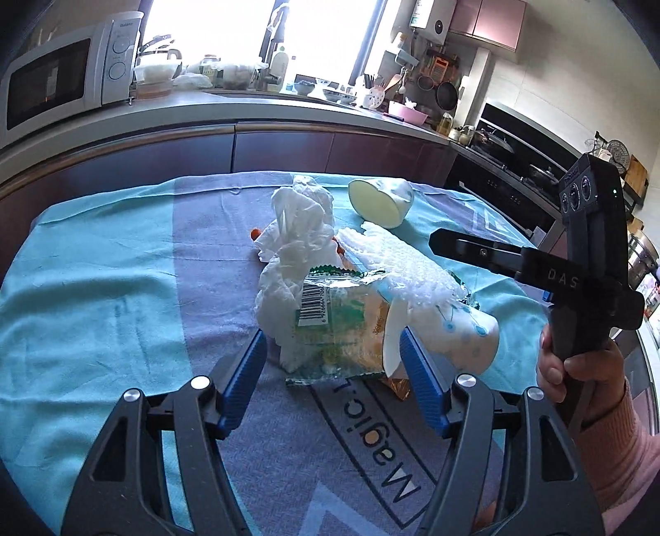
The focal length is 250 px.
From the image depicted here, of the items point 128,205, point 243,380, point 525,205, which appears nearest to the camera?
point 243,380

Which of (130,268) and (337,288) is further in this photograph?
(130,268)

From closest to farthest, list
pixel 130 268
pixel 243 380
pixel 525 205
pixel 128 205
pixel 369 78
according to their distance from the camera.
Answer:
pixel 243 380 → pixel 130 268 → pixel 128 205 → pixel 525 205 → pixel 369 78

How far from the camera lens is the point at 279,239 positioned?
0.174 meters

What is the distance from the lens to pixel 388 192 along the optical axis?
1.062 feet

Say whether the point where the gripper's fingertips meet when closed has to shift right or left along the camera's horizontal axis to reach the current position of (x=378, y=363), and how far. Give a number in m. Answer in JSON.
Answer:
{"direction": "right", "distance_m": 0.029}

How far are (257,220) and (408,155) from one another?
1094 mm

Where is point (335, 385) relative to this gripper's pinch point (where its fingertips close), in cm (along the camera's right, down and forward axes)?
(0.2, 4.2, 2.2)

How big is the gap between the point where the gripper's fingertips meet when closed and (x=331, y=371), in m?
0.037

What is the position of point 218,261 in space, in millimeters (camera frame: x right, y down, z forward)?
(-101, -5, 208)

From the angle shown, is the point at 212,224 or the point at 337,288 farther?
the point at 212,224

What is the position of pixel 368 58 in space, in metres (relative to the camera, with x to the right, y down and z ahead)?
(0.245, -1.430, 1.299)

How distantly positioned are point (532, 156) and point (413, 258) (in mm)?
1826

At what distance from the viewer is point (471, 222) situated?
1.488 ft

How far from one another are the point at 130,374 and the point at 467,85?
2388mm

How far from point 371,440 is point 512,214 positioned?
1.607 m

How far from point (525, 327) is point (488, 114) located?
1959 mm

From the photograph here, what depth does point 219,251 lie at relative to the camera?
21.8cm

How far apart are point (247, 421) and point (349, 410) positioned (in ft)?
0.205

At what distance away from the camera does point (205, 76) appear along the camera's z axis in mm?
679

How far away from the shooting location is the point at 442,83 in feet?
4.978

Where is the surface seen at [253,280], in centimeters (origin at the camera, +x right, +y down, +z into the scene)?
(-6.6, 1.1, 20.4)

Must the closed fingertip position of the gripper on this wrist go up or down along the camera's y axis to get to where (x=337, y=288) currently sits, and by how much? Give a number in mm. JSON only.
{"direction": "up", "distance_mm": 23}

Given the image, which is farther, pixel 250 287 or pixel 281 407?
pixel 250 287

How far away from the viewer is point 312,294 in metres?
0.139

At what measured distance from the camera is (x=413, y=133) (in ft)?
3.429

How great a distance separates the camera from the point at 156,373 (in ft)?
0.393
